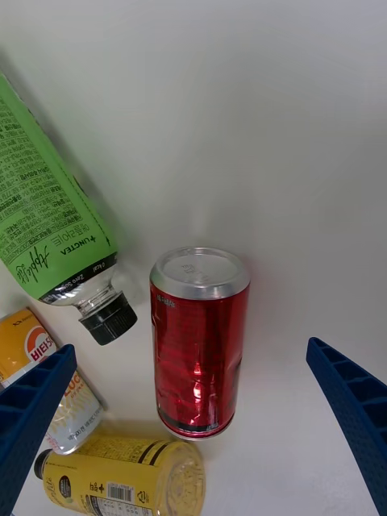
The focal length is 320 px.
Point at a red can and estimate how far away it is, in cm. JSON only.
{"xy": [200, 343], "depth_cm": 15.3}
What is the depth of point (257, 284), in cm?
18.6
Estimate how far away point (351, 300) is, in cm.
16.5
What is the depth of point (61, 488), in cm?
28.8
